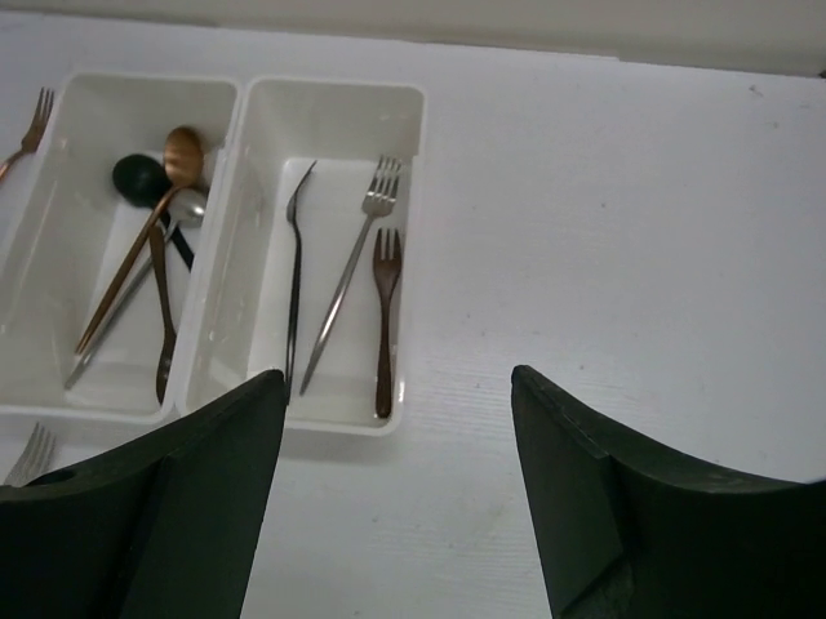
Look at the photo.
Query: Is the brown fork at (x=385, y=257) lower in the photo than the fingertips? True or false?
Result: False
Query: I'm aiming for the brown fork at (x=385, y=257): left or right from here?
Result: Left
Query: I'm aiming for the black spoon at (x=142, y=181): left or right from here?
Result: Left
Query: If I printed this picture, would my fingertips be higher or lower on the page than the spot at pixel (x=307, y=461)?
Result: Higher
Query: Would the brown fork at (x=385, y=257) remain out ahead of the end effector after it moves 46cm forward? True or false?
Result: False
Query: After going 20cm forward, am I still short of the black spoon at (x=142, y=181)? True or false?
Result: True
